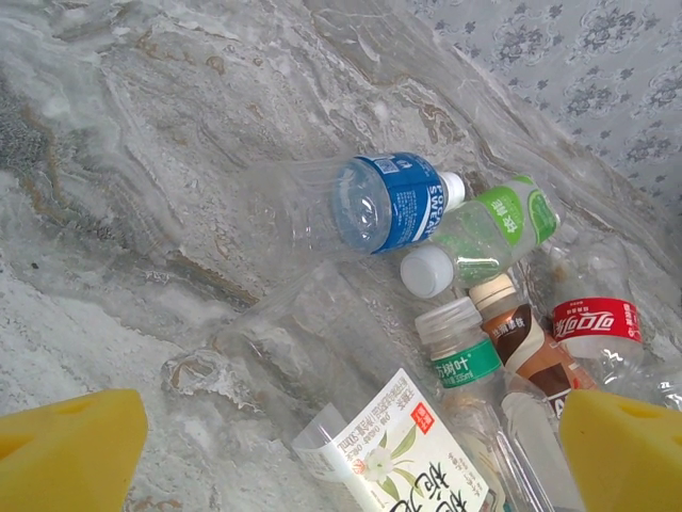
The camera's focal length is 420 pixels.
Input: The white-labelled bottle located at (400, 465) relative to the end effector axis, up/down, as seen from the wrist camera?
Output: Down 0.103 meters.
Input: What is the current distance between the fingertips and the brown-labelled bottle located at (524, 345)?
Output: ~0.234 meters.
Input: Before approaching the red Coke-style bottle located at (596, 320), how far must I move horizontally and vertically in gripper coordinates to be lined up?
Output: Right 0.189 meters, down 0.110 meters.
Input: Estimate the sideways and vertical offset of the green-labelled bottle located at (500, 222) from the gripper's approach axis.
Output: Right 0.104 meters, down 0.033 meters.
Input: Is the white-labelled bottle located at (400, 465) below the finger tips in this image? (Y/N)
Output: Y.
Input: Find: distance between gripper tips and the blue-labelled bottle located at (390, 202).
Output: ~0.167 meters.
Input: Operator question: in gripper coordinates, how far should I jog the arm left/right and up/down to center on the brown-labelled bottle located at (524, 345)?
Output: Right 0.121 meters, down 0.109 meters.
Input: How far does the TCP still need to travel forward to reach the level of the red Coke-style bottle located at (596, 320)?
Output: ~0.200 meters.
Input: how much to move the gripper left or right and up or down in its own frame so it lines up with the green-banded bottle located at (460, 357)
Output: Right 0.066 meters, down 0.091 meters.
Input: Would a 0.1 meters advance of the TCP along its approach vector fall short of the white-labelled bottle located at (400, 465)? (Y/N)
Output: N.
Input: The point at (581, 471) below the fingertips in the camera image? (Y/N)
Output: Y.
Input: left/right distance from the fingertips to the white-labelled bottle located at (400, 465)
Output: Right 0.023 meters.
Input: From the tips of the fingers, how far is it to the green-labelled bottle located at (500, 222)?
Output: ~0.233 meters.
